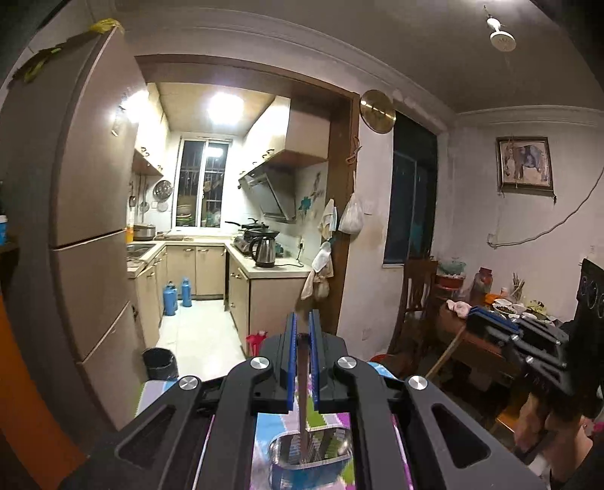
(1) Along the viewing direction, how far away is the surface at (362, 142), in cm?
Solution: Roughly 143.7 cm.
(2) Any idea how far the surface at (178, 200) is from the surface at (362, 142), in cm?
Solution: Roughly 271.4 cm.
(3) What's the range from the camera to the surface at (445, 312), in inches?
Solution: Roughly 48.2 in.
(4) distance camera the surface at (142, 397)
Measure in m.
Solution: Roughly 0.424 m.
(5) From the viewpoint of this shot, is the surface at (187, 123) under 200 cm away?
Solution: No.
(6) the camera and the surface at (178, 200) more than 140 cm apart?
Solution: Yes.
